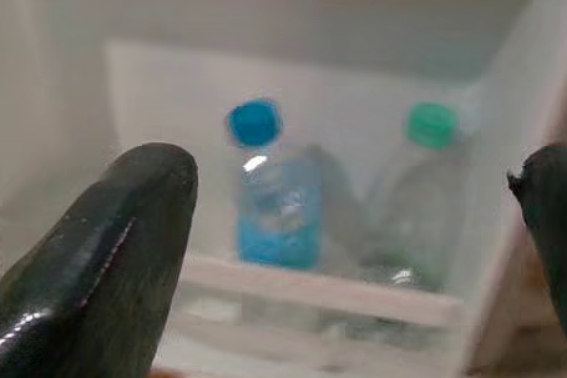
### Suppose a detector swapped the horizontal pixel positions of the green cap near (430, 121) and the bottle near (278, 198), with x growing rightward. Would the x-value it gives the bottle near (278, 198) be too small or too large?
too large

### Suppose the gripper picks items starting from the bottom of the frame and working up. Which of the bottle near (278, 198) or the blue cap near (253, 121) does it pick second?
the blue cap

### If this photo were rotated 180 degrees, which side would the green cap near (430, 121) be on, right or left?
left

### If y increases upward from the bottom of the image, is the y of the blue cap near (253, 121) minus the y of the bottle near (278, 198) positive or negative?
positive

